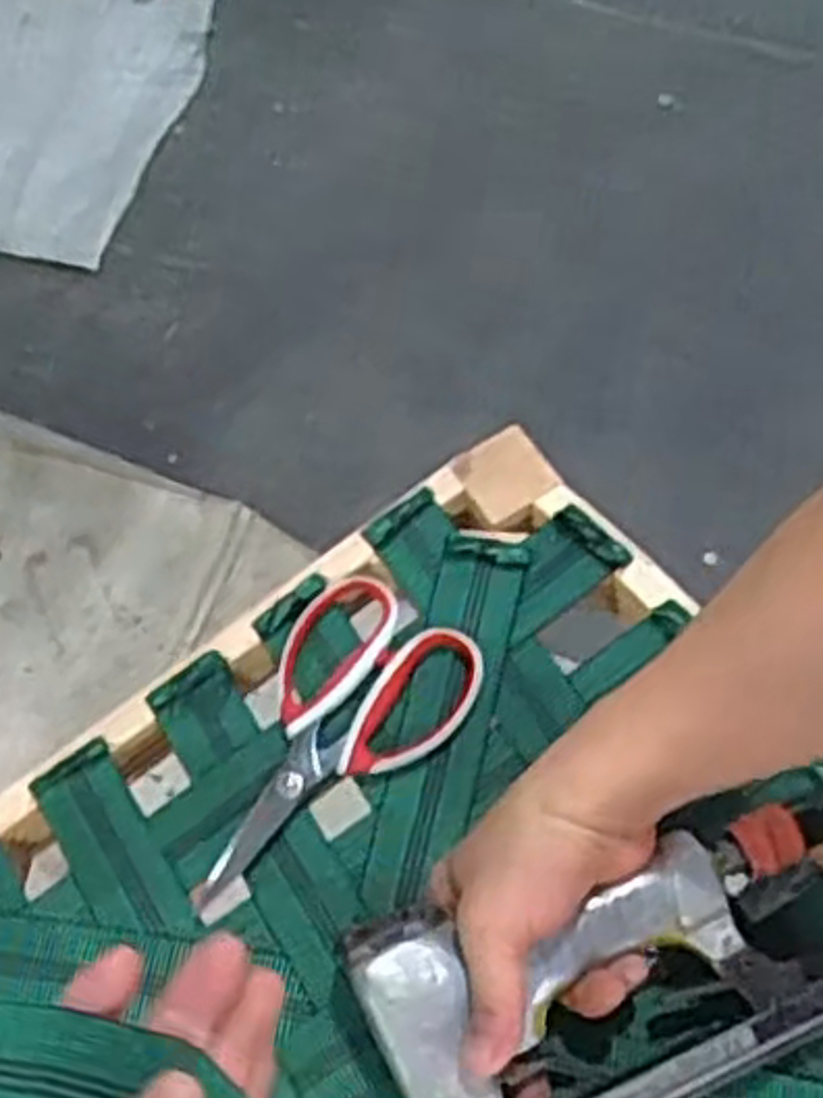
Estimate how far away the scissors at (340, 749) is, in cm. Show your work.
Opposite edges: (404, 600), (205, 922)
Physical size across the view ≈ 19.4 cm
Size in pixels = √((404 - 205)² + (922 - 600)²) = 379 px
Focal length ≈ 1260 px
Depth = focal length · physical size / size in pixels = 1260 · 19.4 / 379 = 64.5 cm
